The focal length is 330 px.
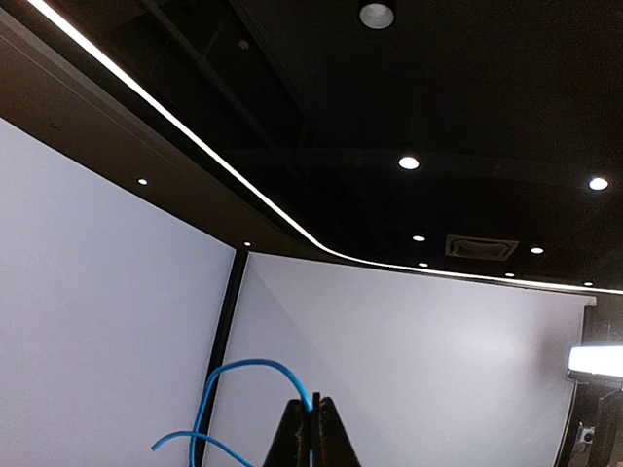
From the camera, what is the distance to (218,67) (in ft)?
7.003

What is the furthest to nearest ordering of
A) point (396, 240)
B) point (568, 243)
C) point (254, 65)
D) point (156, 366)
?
point (396, 240) > point (568, 243) > point (254, 65) > point (156, 366)

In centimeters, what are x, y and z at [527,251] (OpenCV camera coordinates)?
(275.0, 20.4, 347.3)

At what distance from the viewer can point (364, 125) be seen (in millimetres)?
2474

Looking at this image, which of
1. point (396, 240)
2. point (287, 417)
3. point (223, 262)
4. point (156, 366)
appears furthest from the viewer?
point (396, 240)

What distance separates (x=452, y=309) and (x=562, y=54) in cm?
143.6

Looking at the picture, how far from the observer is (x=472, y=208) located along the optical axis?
3152 millimetres

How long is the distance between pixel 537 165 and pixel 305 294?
2.217 metres

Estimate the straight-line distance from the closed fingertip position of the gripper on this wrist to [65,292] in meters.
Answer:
0.640

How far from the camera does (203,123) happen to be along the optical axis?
2642 millimetres

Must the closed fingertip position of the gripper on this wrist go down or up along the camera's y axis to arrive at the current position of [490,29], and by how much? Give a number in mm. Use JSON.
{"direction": "up", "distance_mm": 1036}

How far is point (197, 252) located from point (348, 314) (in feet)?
1.455

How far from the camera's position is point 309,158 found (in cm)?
303.5

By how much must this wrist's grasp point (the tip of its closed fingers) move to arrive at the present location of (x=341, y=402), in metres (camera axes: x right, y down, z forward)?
(0.097, 0.386, 0.709)

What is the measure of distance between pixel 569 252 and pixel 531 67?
2.751 metres

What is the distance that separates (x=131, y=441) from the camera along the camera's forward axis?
2.178 feet

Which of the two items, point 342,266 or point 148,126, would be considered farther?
point 148,126

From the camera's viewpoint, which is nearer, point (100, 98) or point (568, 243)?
point (100, 98)

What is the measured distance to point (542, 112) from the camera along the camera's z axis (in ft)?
5.099

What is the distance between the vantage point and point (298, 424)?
7.6 centimetres

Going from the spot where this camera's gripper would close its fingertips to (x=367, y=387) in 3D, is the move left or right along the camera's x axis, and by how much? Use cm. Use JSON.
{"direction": "right", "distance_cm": 16.3}

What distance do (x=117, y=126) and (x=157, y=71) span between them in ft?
2.454

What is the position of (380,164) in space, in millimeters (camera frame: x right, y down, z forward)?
(662, -602, 2787)

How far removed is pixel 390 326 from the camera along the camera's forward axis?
0.823m

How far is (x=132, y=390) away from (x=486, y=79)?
2.097m

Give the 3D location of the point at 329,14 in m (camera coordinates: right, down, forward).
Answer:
(0.139, -1.165, 1.498)

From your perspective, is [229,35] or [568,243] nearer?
[229,35]
